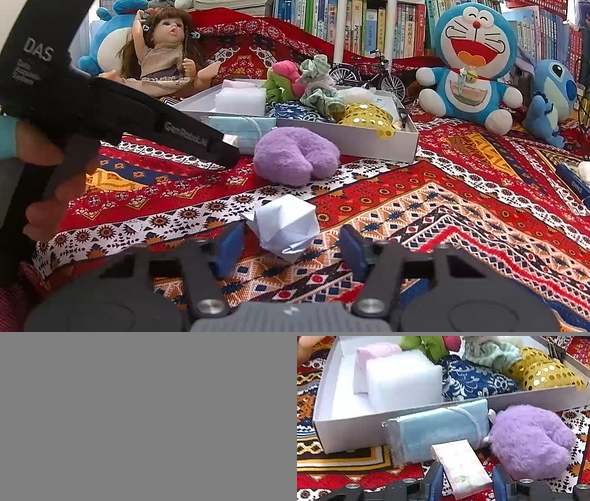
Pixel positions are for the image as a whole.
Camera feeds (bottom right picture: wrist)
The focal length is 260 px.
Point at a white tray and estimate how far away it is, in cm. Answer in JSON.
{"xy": [332, 428], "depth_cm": 18.7}
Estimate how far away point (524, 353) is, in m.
0.305
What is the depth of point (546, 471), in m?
0.180
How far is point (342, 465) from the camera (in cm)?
19.1
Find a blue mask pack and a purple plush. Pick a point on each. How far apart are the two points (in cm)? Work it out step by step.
Blue mask pack: pixel (440, 429), depth ≈ 20.2 cm
Purple plush: pixel (529, 443), depth ≈ 18.5 cm
Difference in the image plane ≈ 6.8 cm
Depth difference = 20.2 - 18.5 = 1.7 cm
Distance = sqrt(difference in the image plane^2 + depth difference^2) = sqrt(6.8^2 + 1.7^2) = 7.0 cm
